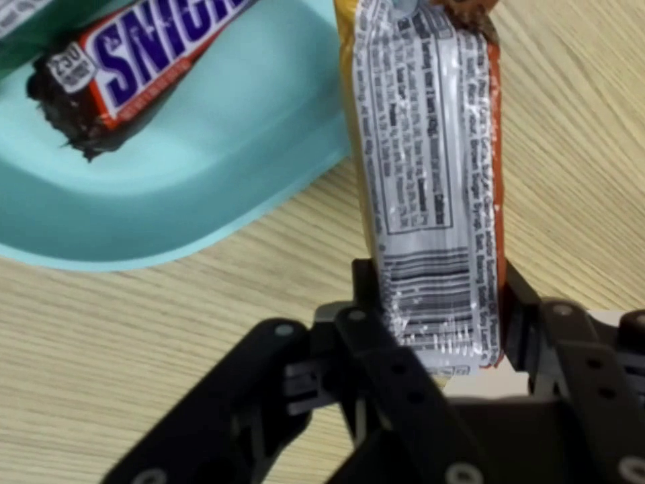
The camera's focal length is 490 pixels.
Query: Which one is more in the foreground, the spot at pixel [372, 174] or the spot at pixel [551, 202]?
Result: The spot at pixel [372, 174] is in front.
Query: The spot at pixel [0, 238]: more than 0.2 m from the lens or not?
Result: no
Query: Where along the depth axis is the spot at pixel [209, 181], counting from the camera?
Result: Estimated at 0.182 m.
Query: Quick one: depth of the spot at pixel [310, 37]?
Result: Somewhere near 0.176 m.
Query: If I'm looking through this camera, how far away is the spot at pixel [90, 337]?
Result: Roughly 0.201 m.
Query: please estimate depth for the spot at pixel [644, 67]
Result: It's about 0.229 m away.
